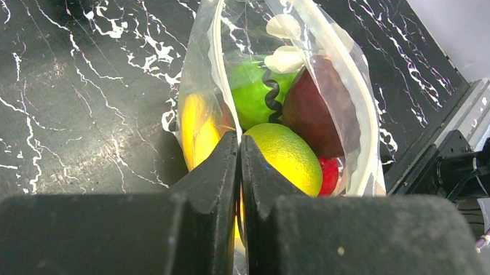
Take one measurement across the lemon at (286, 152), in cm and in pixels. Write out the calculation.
Actual size ≈ 6.3 cm
Opposite edges: (256, 125), (322, 183)
Apparent size = √((322 - 256)² + (183 - 125)²) = 88 px
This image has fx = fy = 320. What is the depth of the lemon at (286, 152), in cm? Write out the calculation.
Depth = focal length × actual size / apparent size = 320 × 6.3 / 88 = 22.9 cm
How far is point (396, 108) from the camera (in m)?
0.483
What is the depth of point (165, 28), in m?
0.353
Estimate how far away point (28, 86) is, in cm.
27.4
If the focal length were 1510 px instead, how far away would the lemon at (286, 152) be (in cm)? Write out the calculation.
Depth = focal length × actual size / apparent size = 1510 × 6.3 / 88 = 108.1 cm
